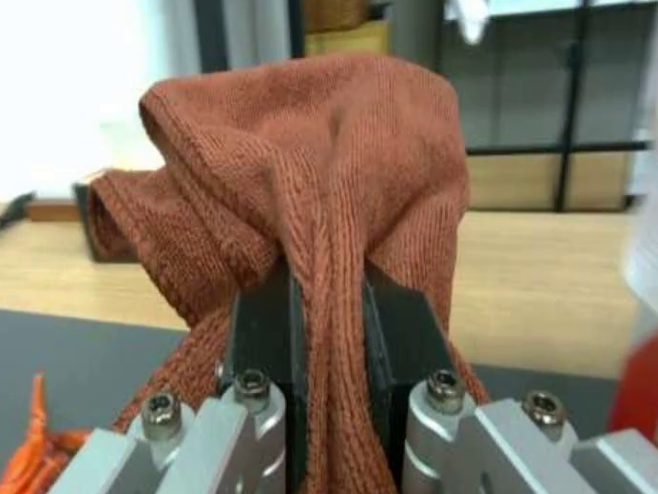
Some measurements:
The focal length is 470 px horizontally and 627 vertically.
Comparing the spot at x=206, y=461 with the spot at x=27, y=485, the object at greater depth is the spot at x=27, y=485.
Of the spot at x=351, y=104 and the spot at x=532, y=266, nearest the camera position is the spot at x=351, y=104.
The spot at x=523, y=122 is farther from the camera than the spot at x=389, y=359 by 2402 mm.
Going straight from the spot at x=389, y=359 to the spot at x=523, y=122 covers 2640 mm.
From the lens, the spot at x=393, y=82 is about 177 mm away.
